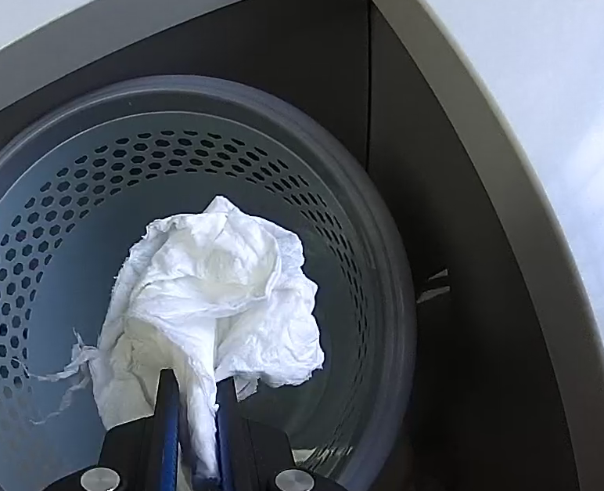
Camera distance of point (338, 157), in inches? Close to 8.3 inches.
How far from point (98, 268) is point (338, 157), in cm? Roughly 23.7 centimeters in a straight line.
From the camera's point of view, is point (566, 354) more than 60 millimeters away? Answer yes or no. yes
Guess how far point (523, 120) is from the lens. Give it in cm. 14.0 centimeters.
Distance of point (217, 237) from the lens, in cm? Estimated at 13.6 centimeters.
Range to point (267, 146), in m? Looks like 0.245 meters.
